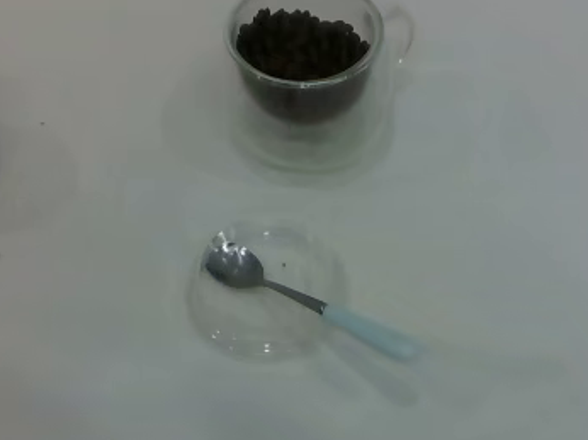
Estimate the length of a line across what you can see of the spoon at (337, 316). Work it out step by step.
True size ~ 13.2 cm
Edges: (206, 251), (416, 356)
Size in pixels = sqrt((416 - 206)**2 + (356 - 251)**2) = 235 px
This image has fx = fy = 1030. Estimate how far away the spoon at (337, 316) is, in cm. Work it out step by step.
Distance from the camera = focal length * true size / size in pixels = 1030 * 13.2 / 235 = 57.9 cm
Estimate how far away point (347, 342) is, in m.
0.550
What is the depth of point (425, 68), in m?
0.659
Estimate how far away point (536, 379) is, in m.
0.538
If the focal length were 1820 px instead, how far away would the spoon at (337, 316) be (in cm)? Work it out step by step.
Distance from the camera = focal length * true size / size in pixels = 1820 * 13.2 / 235 = 102.2 cm
